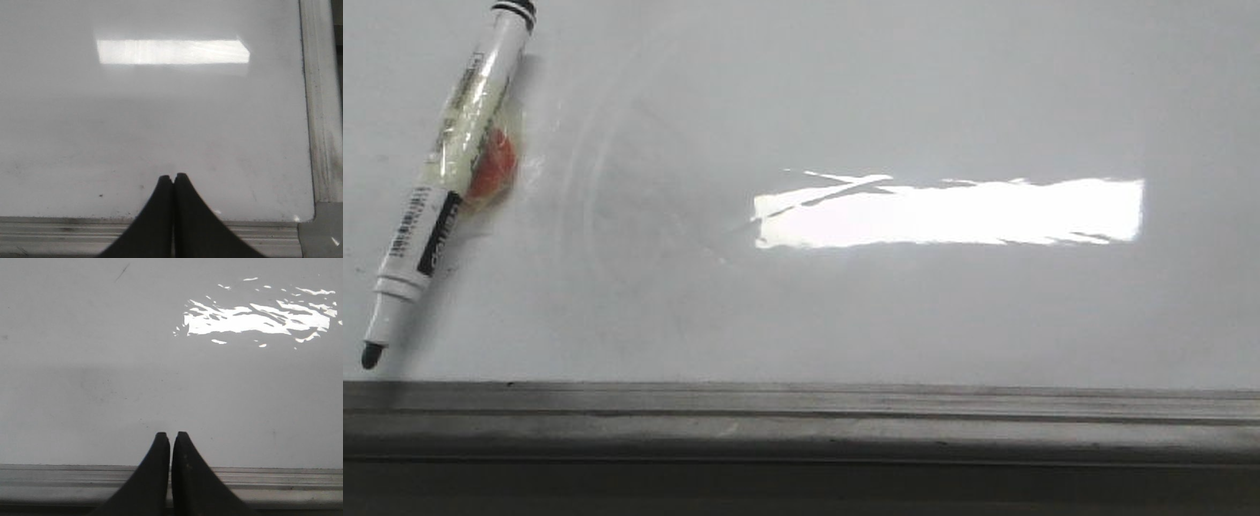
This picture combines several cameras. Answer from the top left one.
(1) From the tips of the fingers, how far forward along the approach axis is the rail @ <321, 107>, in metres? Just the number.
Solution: 0.052
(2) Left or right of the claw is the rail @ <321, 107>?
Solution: right
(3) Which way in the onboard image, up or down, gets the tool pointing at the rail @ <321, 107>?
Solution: up
